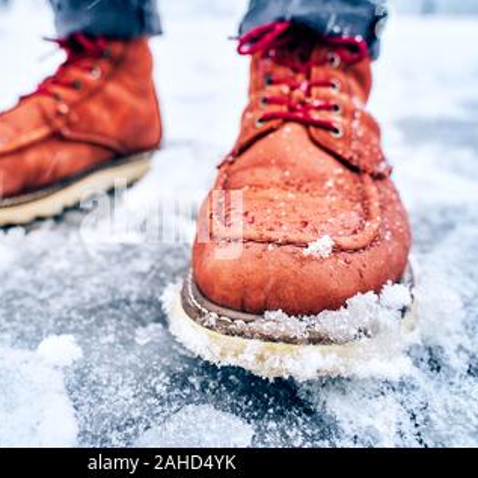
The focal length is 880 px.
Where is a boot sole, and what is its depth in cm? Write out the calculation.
Pixel: (272, 346)
Edge pixels: (169, 327), (410, 330)
Span in pixels = sqrt((410 - 169)^2 + (330 - 327)^2) = 241 px
Actual span ≈ 11.6 cm
Distance = focal length * actual span / span in pixels = 880 * 11.6 / 241 = 42.4 cm
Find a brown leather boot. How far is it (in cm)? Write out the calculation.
Pixel: (297, 192)
Edge pixels: (270, 340), (327, 41)
Span in pixels = sqrt((327 - 270)^2 + (340 - 41)^2) = 304 px
Actual span ≈ 16.5 cm
Distance = focal length * actual span / span in pixels = 880 * 16.5 / 304 = 47.8 cm
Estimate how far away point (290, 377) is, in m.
0.431
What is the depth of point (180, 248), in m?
0.581
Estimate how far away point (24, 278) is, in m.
0.536
